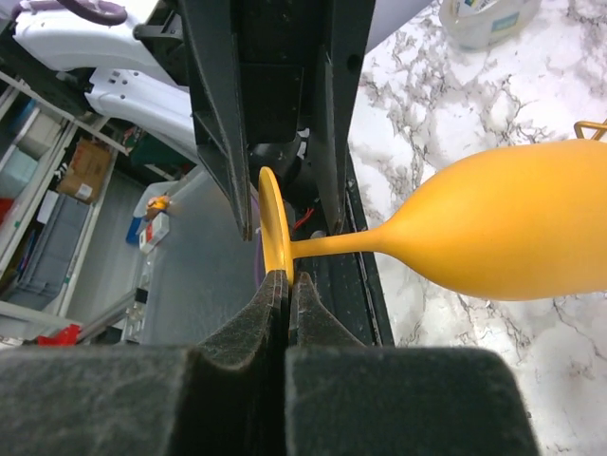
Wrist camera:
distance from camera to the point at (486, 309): 33.4 centimeters
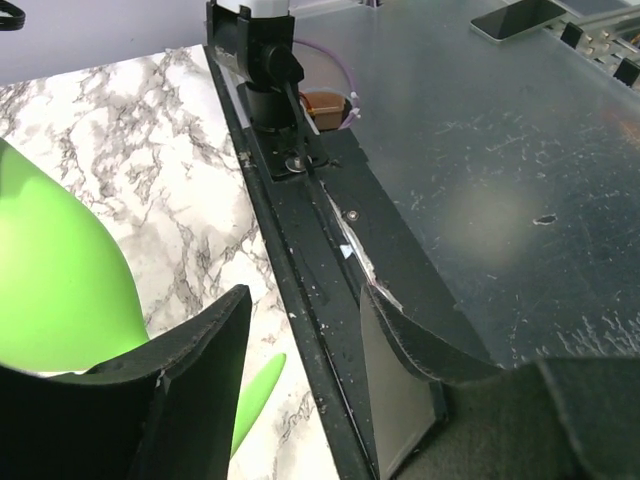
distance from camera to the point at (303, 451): 28.8 centimeters
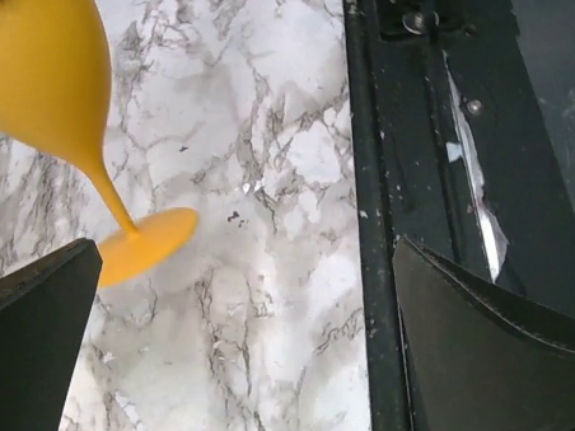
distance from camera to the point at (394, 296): 34.2 centimeters
